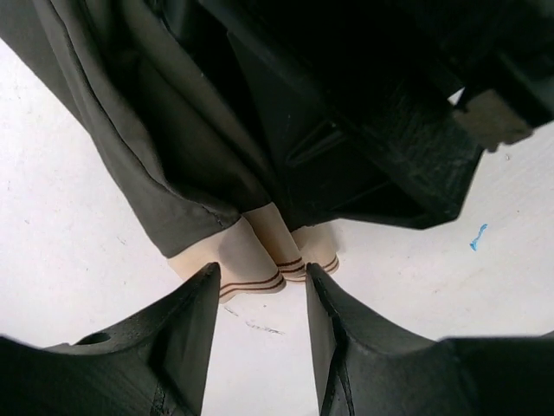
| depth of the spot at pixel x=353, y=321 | 83 millimetres |
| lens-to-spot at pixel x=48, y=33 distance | 116 millimetres |
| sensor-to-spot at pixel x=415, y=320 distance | 205 millimetres |
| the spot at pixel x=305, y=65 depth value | 53 millimetres |
